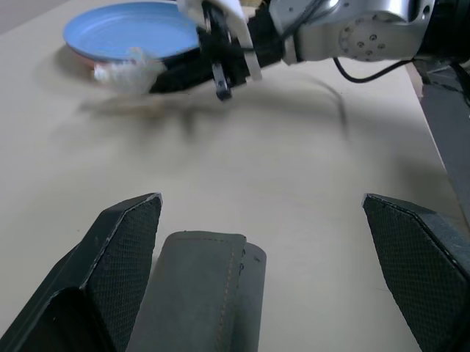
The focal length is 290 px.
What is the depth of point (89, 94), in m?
0.33
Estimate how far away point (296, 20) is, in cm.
25.5
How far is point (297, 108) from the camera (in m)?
0.32
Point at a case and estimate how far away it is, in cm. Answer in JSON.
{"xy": [202, 293], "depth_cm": 15.0}
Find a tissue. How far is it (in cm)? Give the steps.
Location: (126, 71)
Opposite edges: (115, 90), (140, 48)
Apparent size = √((140 − 115)² + (90 − 48)²) = 49 px
Actual size ≈ 4.9 cm
Depth = focal length × actual size ÷ apparent size = 290 × 4.9 ÷ 49 = 29.0 cm
